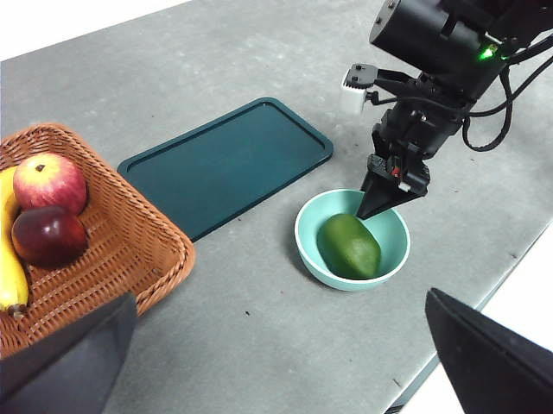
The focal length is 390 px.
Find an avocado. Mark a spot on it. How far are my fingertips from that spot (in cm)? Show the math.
Where the fingertips would meet: pixel (286, 301), depth ≈ 12.3 cm
Avocado: pixel (350, 247), depth ≈ 41.3 cm
Forward = object depth - fingertip depth = 41.3 - 12.3 = 29.0 cm
Right of the fingertips ≈ 7.0 cm
Down from the fingertips ≈ 1.2 cm
Total distance = √(forward² + right² + down²) = √(29.0² + 7.0² + 1.2²) = 29.9 cm
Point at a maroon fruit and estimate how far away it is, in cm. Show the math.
Pixel: (48, 237)
Edges: (43, 207), (55, 269)
Apparent size = √((55 - 43)² + (269 - 207)²) = 63 px
Real size ≈ 6.5 cm
Distance = focal length · real size / apparent size = 390 · 6.5 / 63 = 40.2 cm
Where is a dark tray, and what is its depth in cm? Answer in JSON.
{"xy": [224, 163], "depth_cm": 53.0}
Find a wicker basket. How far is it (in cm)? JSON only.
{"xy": [104, 259], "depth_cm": 42.7}
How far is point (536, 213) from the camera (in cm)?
50.4
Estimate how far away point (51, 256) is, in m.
0.391
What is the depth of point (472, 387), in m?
0.098
